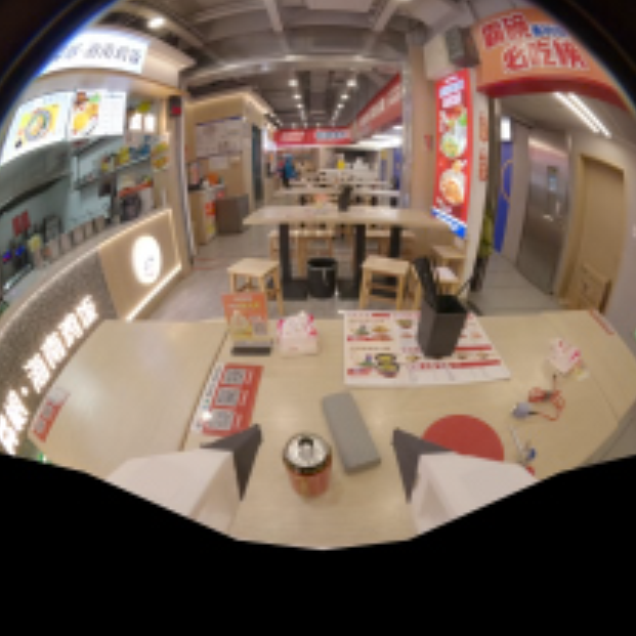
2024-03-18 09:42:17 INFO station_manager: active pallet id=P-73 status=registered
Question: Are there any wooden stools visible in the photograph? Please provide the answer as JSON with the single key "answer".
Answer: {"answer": "yes"}

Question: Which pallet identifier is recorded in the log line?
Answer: The recorded pallet identifier is P-73.

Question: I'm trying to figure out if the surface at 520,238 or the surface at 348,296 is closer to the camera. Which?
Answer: The surface at 348,296.

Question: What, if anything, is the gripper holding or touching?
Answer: The gripper does not appear to be holding anything, as its jaws are open.

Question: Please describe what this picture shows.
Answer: The picture shows a food court seen from above a light wooden table bearing a can, a grey flat object, printed sheets and a black utensil holder, with stools, further tables and illuminated signs beyond.

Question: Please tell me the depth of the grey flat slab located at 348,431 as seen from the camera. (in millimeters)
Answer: 430 mm.

